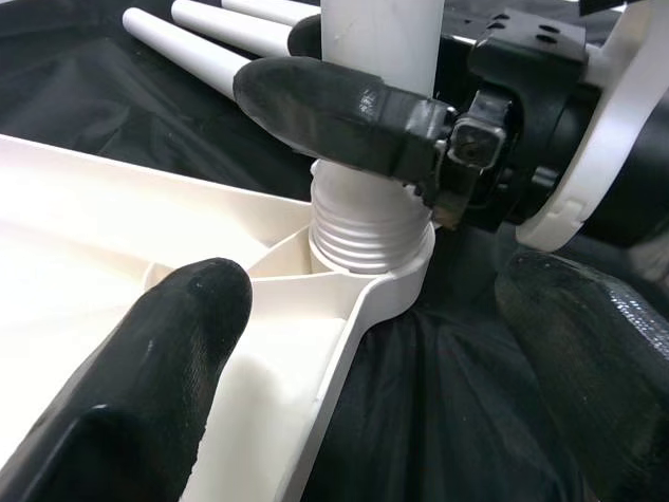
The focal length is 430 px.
- Check whether the distance from the camera to the spot at pixel (488, 147) exceeds 2 in. Return a boolean.
- True
- What depth does the camera see the spot at pixel (74, 160) at? Answer in inches. No need to be exact.
- 10 in
- Is the spot at pixel (358, 89) nearer the camera than the spot at pixel (530, 470), or is it the reverse?
- The spot at pixel (358, 89)
- How far is the spot at pixel (395, 208) from where the picture was taken? Answer in inches. No need to be exact.
- 6 in
